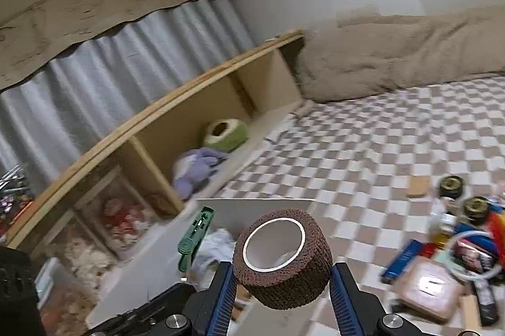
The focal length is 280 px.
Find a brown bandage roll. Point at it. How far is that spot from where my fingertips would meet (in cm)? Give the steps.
Where the fingertips would meet: pixel (285, 275), depth ≈ 12.9 cm
Brown bandage roll: pixel (297, 271), depth ≈ 9.9 cm
Ahead = object depth - fingertip depth = 9.9 - 12.9 = -3.0 cm
Right of the fingertips ≈ 0.4 cm
Down from the fingertips ≈ -1.0 cm
Total distance = sqrt(ahead^2 + right^2 + down^2) = sqrt((-3.0)^2 + 0.4^2 + (-1.0)^2) = 3.2 cm
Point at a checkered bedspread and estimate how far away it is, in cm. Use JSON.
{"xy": [351, 156], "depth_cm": 63.4}
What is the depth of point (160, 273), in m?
0.43
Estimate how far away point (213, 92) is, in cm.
105.0
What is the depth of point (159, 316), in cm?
15.3
